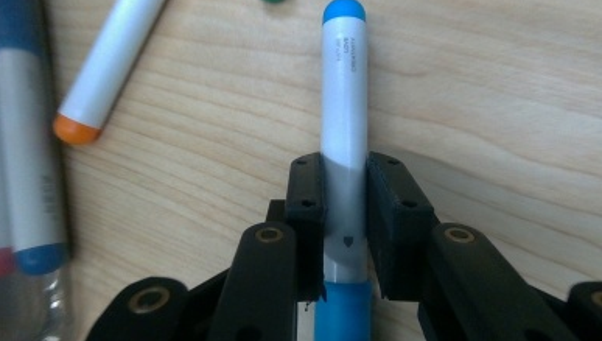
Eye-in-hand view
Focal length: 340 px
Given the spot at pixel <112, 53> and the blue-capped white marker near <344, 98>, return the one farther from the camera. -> The spot at pixel <112, 53>.
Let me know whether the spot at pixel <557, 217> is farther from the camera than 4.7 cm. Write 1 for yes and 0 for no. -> 1
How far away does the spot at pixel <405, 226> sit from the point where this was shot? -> 7.2 cm.
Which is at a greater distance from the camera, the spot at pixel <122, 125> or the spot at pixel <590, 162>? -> The spot at pixel <122, 125>.
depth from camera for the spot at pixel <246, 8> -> 13.8 cm.
